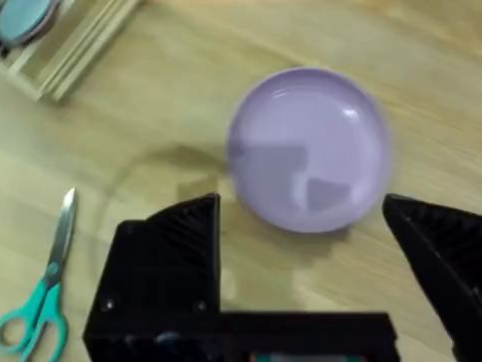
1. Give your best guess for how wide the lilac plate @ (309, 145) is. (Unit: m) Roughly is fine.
About 0.18 m across.
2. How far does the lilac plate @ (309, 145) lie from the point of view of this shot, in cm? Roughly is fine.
The camera is 42 cm from the lilac plate @ (309, 145).
